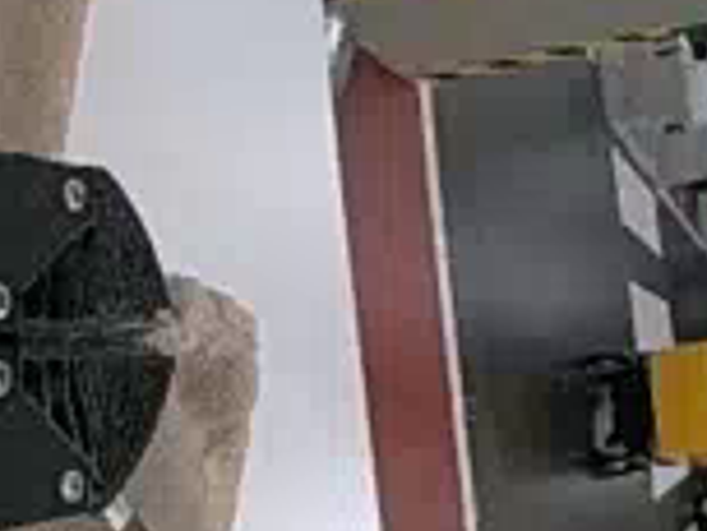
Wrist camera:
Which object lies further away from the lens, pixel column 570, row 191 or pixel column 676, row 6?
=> Pixel column 570, row 191
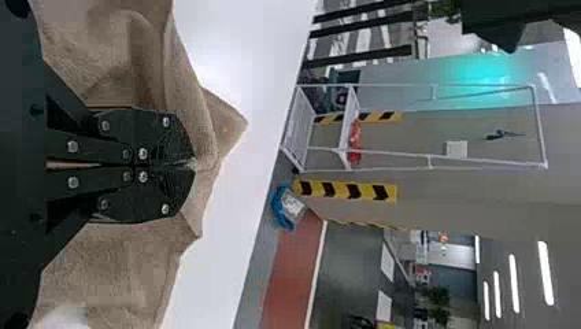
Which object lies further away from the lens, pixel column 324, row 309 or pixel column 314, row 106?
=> Pixel column 324, row 309
